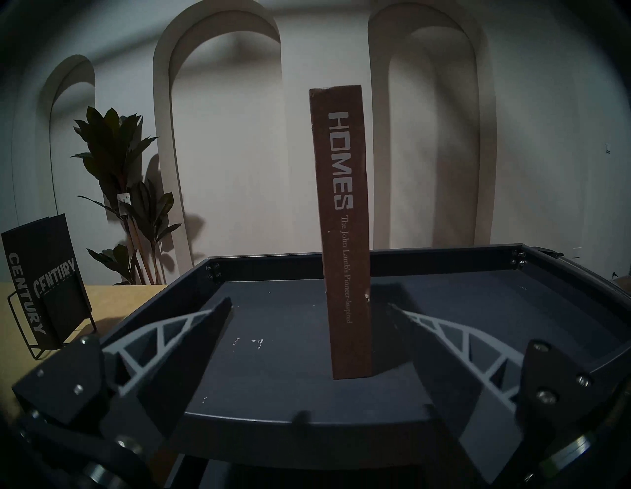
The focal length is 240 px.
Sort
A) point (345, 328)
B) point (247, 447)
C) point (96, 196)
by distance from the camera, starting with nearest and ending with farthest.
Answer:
point (247, 447) < point (345, 328) < point (96, 196)

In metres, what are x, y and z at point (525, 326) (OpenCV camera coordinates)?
(0.297, 0.114, 0.284)

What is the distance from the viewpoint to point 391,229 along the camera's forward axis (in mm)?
1654

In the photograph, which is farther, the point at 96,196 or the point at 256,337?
the point at 96,196

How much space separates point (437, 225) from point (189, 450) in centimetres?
179.8

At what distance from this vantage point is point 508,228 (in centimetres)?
141.9

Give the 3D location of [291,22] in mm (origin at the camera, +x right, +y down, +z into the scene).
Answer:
(-114, -1250, 1165)

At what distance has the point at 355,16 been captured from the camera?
3.759 ft

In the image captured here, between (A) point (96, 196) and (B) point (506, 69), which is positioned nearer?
(B) point (506, 69)

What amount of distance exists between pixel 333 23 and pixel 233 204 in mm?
1268

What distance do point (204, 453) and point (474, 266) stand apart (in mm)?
524

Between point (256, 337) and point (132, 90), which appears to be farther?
point (132, 90)

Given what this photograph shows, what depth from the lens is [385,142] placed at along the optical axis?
1.51 meters

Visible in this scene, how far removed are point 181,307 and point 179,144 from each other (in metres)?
1.56

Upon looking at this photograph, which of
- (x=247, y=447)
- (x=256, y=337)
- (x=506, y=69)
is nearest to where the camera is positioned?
(x=247, y=447)

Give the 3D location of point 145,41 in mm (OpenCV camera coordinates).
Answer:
(-1048, -1276, 1168)

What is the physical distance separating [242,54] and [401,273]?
1.68m

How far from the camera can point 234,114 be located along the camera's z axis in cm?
147.3

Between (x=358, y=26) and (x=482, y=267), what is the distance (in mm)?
1460

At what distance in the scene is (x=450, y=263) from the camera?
457 millimetres

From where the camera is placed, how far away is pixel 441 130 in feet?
4.85

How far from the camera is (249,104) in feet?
4.77

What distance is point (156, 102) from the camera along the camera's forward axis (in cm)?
130.4
